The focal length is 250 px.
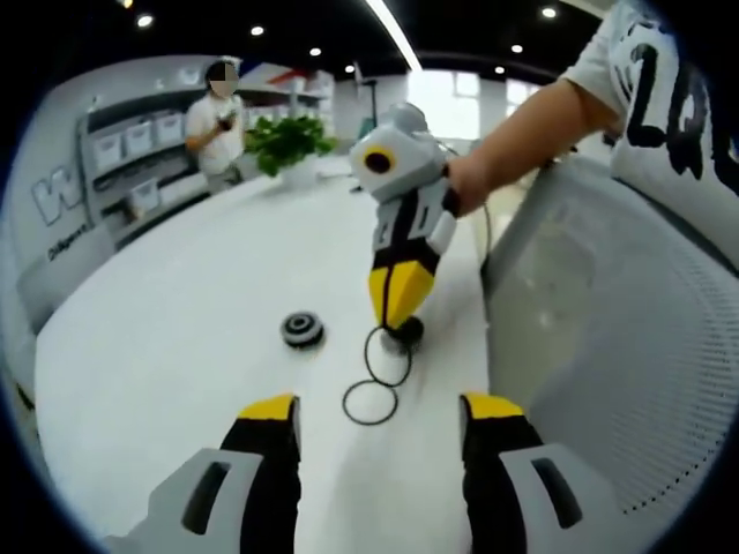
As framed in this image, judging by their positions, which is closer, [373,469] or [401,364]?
[373,469]

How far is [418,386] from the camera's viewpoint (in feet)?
0.630

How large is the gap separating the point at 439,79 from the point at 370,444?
527.2 cm

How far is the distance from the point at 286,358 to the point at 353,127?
4669mm

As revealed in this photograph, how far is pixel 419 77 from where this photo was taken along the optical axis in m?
3.426

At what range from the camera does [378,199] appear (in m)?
0.236

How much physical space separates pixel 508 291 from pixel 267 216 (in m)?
0.589

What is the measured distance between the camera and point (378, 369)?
0.685 feet

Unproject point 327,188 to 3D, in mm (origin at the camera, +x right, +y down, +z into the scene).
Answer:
(-174, -333, 813)

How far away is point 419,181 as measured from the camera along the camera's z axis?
205 mm

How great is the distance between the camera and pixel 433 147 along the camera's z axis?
0.189 m

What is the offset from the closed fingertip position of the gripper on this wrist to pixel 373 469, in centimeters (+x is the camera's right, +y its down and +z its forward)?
(-0.6, 7.0, 1.8)

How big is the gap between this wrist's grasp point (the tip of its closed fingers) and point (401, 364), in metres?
0.099

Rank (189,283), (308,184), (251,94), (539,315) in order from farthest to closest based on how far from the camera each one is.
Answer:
1. (251,94)
2. (308,184)
3. (189,283)
4. (539,315)

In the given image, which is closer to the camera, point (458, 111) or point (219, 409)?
point (219, 409)

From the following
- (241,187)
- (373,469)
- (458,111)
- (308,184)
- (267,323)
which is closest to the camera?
(373,469)

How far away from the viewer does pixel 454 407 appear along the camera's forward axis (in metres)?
0.172

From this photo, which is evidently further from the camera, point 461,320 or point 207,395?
point 461,320

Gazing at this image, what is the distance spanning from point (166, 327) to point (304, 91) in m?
4.072

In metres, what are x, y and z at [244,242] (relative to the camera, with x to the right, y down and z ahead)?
(-0.275, -0.083, 0.455)

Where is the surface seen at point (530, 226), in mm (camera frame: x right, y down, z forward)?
(199, -73, 267)

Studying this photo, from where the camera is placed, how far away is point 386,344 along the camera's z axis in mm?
224

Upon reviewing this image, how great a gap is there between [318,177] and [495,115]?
14.491 feet

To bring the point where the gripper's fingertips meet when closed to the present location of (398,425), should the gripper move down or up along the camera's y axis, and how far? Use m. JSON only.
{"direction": "down", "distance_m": 0.049}

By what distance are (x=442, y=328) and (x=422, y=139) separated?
7.32 inches

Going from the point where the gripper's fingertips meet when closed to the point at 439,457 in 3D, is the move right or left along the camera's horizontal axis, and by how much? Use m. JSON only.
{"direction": "right", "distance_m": 0.041}

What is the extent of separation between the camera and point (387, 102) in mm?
3740
